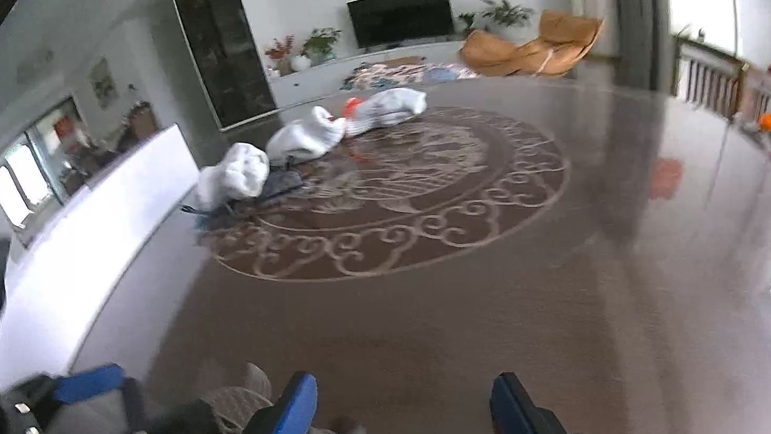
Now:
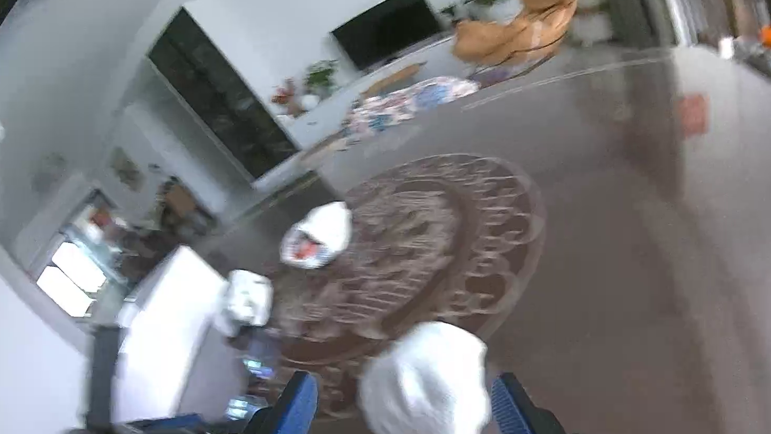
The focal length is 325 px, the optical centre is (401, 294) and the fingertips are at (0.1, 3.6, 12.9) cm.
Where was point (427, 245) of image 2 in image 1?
[458, 157]
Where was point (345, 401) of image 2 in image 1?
[365, 261]
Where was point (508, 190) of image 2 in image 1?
[534, 138]
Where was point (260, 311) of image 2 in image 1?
[258, 185]
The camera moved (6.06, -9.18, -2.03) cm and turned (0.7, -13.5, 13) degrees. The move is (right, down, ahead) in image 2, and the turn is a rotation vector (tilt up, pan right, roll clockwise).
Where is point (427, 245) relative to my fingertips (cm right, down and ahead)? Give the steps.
Same point in image 1: (458, 157)
Lens distortion: too large to triangulate
Estimated depth ~ 27.1 cm
Right of the camera = (x - centre x) * depth / focal length = (427 - 401) * 27.1 / 325 = 2.2 cm
Down from the camera = (y - centre y) * depth / focal length = (245 - 294) * 27.1 / 325 = -4.1 cm
From the fingertips = (right, down, depth) - fingertips = (2.2, -4.1, 27.1) - (0.1, 3.6, 12.9) = (2.1, -7.7, 14.2) cm
Between the fingers? no
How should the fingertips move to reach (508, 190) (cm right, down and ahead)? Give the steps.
Same point in image 1: (534, 138)
Lens distortion: too large to triangulate
Estimated depth ~ 26.2 cm
Right of the camera ~ 9.3 cm
Down from the camera ~ -9.0 cm
From the fingertips = (right, down, depth) - fingertips = (9.3, -9.0, 26.2) - (0.1, 3.6, 12.9) = (9.2, -12.6, 13.3) cm
Between the fingers? no
